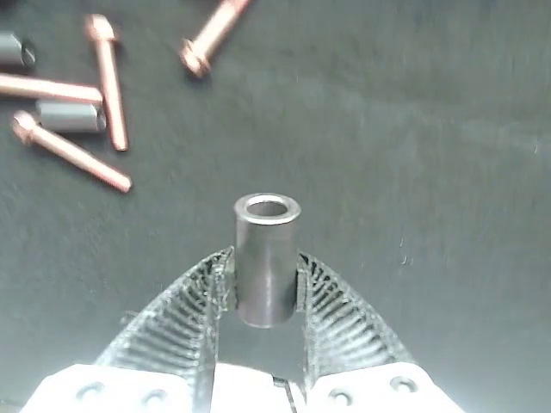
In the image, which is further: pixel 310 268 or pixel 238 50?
pixel 238 50

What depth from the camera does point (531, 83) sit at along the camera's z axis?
0.275 metres

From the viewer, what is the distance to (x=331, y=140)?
0.266 meters

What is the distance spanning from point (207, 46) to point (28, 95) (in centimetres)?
11.7

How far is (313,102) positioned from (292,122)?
20 mm

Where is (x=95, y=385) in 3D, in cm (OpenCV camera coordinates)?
(-3.6, 3.4, 7.4)

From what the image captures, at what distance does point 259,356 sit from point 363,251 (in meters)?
0.102

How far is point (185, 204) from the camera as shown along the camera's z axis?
0.261 m

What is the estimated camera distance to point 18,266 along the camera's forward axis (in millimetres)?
255

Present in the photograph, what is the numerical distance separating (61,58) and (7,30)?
0.130 feet

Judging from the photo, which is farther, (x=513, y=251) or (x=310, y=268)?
(x=513, y=251)

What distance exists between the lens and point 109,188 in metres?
0.257

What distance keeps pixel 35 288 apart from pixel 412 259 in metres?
0.255

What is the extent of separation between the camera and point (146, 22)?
0.835 ft

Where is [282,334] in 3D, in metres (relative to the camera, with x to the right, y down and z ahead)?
(-0.002, 0.088, 0.269)

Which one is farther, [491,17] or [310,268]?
[491,17]

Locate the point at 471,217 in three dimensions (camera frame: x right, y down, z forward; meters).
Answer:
(0.131, 0.007, 0.275)

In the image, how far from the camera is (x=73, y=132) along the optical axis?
10.01 inches

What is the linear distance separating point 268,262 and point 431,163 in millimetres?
193

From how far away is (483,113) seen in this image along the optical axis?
273mm

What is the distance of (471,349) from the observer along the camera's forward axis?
279 millimetres
